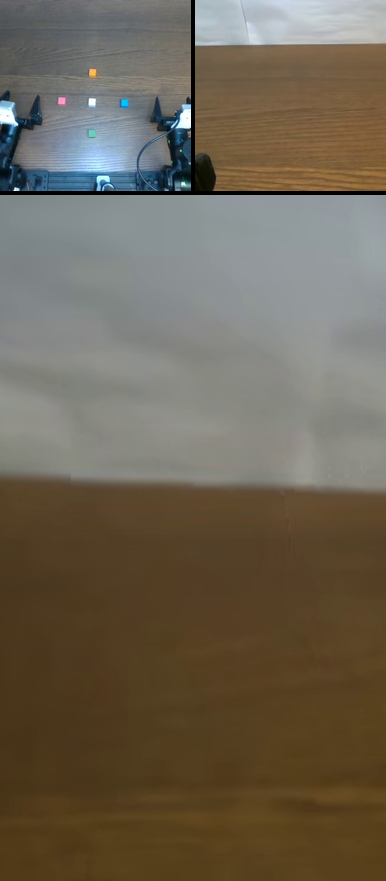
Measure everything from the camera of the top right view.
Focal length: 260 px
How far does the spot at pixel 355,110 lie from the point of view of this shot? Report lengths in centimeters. 40.2 centimeters
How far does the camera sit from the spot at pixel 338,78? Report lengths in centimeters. 48.9 centimeters
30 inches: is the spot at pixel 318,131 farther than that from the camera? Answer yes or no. No
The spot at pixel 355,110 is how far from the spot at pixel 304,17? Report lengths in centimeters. 30.3 centimeters
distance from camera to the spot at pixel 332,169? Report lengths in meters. 0.310 meters
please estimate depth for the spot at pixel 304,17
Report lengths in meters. 0.607 meters
